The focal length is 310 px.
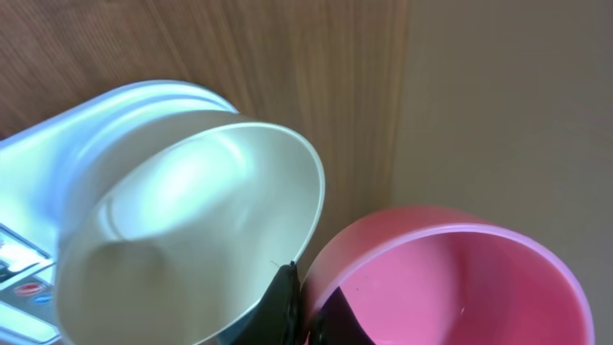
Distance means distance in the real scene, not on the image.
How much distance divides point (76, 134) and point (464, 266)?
0.20 metres

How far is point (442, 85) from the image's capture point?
0.40 meters

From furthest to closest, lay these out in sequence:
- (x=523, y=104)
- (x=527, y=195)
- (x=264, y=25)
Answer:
(x=527, y=195) > (x=523, y=104) > (x=264, y=25)

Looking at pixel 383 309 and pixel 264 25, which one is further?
pixel 264 25

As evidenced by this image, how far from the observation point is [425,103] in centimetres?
43.1

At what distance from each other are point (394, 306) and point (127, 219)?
0.596 ft

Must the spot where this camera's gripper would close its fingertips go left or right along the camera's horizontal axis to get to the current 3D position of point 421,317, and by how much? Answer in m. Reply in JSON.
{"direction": "right", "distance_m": 0.040}

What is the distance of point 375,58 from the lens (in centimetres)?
37.2

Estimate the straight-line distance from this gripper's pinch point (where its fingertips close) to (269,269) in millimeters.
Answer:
171

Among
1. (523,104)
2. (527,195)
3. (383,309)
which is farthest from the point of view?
(527,195)

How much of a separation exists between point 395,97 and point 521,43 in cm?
16.5

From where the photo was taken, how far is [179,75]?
223mm

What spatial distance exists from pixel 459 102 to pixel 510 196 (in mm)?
148

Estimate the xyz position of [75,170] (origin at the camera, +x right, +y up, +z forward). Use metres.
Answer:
(-0.130, 0.002, 0.172)

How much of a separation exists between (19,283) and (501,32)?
0.45 m

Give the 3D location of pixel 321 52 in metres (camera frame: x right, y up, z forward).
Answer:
(0.013, 0.120, 0.307)

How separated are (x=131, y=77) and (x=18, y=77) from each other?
0.183 feet

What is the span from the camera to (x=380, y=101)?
42.3 cm

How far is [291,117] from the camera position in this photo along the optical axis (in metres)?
0.32

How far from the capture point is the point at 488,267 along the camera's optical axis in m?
0.10

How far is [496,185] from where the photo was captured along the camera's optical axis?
42.1cm

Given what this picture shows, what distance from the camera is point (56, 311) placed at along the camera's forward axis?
131 mm

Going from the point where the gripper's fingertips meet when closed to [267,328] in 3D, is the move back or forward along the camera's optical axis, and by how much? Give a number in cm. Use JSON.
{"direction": "back", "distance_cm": 3.5}

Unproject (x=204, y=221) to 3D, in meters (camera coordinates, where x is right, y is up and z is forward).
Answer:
(-0.084, -0.039, 0.253)

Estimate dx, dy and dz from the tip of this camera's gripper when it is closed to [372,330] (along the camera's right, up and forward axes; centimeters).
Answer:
(2.2, -1.7, 0.4)
